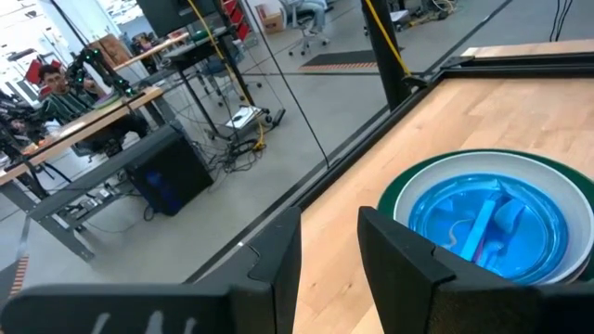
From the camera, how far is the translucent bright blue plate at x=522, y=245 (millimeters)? about 325 millimetres
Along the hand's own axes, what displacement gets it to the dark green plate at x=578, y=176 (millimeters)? right 321 millimetres; down 73 millimetres; forward 234 millimetres
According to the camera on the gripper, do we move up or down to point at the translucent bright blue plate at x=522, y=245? down
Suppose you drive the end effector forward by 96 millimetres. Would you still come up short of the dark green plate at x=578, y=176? yes
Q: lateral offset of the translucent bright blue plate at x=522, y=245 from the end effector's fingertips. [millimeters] right 233 millimetres
